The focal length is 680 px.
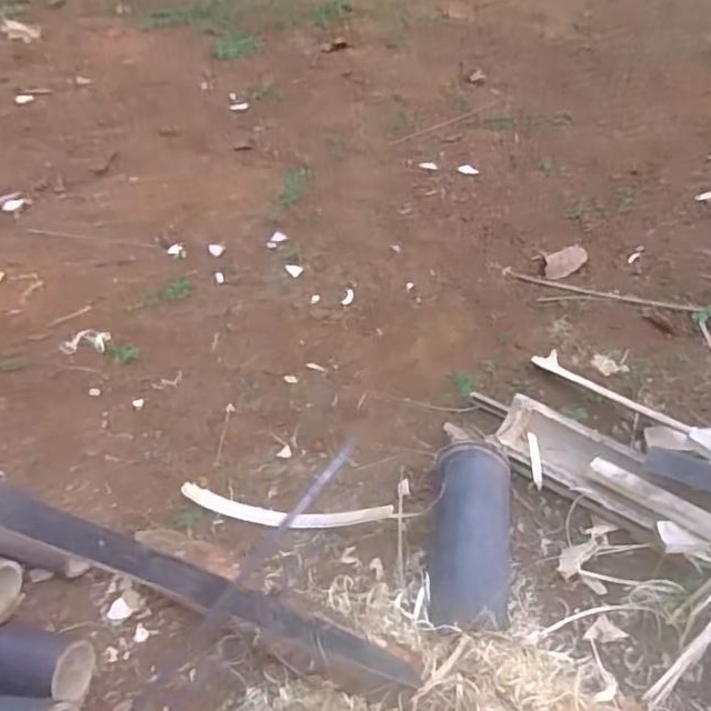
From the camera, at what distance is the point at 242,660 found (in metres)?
0.69

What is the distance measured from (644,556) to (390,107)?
1.17 metres

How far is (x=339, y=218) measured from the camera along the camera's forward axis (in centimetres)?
131.2

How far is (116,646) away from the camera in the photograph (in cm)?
71.4

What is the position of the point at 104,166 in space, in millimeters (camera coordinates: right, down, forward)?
(-494, -365, 1477)

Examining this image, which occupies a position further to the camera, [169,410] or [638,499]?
[169,410]

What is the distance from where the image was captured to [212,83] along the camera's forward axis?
1715mm

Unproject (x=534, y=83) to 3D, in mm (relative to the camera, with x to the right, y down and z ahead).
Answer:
(418, -613, 1651)

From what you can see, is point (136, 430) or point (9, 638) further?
point (136, 430)

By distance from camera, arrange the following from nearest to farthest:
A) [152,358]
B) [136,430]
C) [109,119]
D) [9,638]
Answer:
[9,638]
[136,430]
[152,358]
[109,119]

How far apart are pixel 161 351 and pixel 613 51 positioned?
4.439 ft

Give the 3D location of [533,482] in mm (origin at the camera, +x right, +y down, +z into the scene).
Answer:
(226, 162, 836)

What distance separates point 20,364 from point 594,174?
3.541 feet

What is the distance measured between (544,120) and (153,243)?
34.22 inches

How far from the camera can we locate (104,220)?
1341 mm

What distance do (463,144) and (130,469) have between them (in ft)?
3.21

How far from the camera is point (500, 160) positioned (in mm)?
1439

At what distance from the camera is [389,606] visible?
2.315 feet

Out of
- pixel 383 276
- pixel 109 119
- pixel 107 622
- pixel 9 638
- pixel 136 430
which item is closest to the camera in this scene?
pixel 9 638

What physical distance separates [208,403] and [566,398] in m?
0.50

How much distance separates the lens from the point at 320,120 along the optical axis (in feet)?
5.11

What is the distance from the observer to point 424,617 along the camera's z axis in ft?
2.22

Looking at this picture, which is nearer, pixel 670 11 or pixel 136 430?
pixel 136 430
